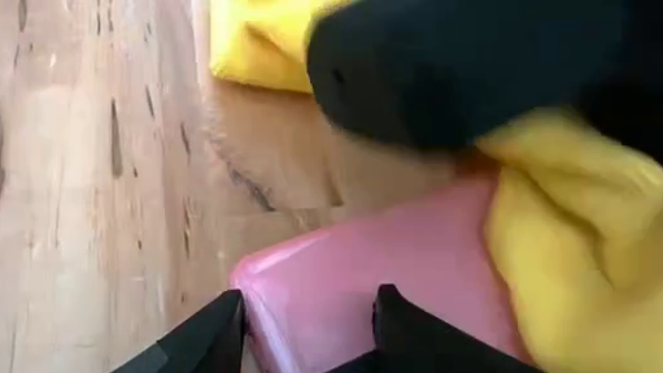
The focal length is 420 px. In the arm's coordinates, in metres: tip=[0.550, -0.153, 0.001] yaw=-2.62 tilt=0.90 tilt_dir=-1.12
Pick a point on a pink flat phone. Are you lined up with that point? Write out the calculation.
Pink flat phone: at (385, 276)
Where the gripper would land if lowered straight down: (310, 311)
Error right in the picture ≈ 0.020 m
Error up in the picture ≈ 0.008 m
Picture right, in the arm's axes = (cos(yaw), sin(yaw)) = (cos(-2.62), sin(-2.62)) = (-0.867, -0.498)
Picture up, in the arm's axes = (-sin(yaw), cos(yaw)) = (0.498, -0.867)
Move = error right · picture right + error up · picture up = 0.020 · (-0.867, -0.498) + 0.008 · (0.498, -0.867) = (-0.013, -0.017) m
New position = tip + move = (0.550, -0.153) + (-0.013, -0.017) = (0.537, -0.170) m
Length of the move = √((-0.013)² + (-0.017)²) = 0.021 m
Lined up (within 0.02 m)? 0.021 ≥ 0.02, so no
